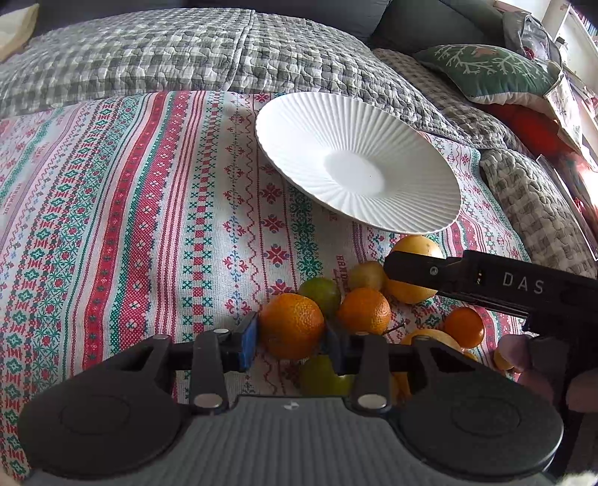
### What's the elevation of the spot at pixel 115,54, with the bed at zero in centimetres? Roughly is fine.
5 centimeters.

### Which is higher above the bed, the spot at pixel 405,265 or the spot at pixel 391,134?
The spot at pixel 405,265.

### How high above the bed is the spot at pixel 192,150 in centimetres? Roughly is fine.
0 centimeters.

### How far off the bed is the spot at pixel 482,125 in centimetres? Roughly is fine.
4 centimeters.

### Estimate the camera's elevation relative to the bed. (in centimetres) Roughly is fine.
16 centimeters.

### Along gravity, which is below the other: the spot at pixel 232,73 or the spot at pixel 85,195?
The spot at pixel 85,195.

